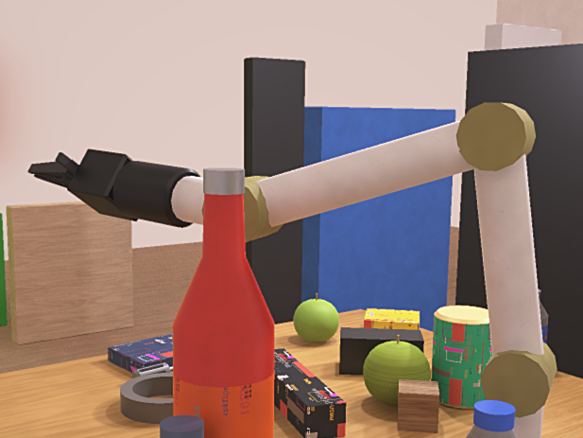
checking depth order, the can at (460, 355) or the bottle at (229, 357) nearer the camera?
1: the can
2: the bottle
2
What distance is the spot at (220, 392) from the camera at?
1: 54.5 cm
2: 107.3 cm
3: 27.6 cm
1
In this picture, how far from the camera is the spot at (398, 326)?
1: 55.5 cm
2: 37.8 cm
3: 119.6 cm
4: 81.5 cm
3
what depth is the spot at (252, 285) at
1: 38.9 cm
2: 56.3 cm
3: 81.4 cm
2
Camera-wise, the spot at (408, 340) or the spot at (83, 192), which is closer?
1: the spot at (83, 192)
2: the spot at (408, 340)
1
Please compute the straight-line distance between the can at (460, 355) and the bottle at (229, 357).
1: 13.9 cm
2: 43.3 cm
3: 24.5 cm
2
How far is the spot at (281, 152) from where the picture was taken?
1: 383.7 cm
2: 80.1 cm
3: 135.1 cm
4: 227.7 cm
4
